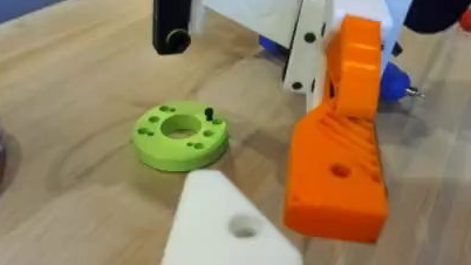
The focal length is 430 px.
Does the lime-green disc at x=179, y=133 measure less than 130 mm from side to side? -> yes
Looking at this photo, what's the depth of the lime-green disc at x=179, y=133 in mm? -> 429
